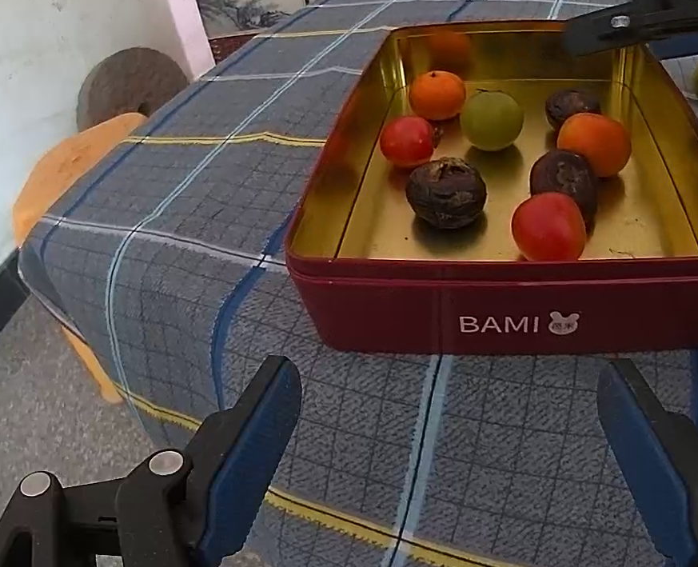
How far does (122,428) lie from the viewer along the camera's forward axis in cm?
100.4

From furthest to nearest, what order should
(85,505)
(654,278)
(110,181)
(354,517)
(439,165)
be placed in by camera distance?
(110,181)
(439,165)
(354,517)
(654,278)
(85,505)

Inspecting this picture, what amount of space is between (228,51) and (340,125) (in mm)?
1697

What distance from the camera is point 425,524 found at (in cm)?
16.1

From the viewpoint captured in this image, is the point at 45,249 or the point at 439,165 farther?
the point at 45,249

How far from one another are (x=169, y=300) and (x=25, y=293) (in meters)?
1.509

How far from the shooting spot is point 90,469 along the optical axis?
936mm

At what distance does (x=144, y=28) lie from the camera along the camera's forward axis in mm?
1493

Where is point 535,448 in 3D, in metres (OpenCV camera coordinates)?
(0.064, 0.061, 0.161)

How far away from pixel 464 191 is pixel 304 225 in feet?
0.259

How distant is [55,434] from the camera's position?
1010 mm

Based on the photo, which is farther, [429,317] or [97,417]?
[97,417]

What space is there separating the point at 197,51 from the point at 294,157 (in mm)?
1699

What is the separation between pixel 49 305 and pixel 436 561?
38.6 centimetres

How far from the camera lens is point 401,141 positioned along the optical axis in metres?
0.260

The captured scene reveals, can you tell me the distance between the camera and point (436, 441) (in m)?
0.175

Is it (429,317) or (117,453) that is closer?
(429,317)

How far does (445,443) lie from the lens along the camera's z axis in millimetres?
174

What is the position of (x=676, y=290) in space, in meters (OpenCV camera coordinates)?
(0.108, 0.005, 0.138)

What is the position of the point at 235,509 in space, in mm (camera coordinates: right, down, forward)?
(-21, 39, 79)

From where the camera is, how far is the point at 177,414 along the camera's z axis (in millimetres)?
241

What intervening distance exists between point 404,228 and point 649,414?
7.02 inches

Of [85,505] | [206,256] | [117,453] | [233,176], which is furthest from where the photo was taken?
[117,453]
